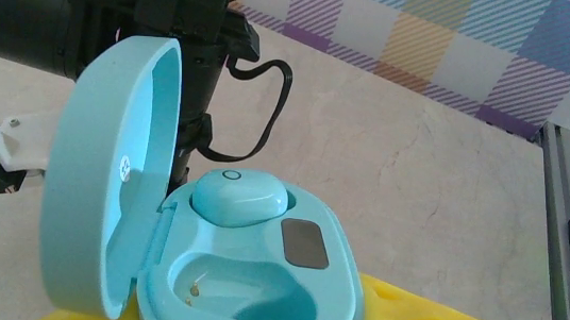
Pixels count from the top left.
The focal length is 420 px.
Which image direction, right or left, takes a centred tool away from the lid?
right
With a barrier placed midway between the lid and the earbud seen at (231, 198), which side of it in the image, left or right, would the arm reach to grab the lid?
left
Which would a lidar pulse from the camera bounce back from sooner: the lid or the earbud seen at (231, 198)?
the lid
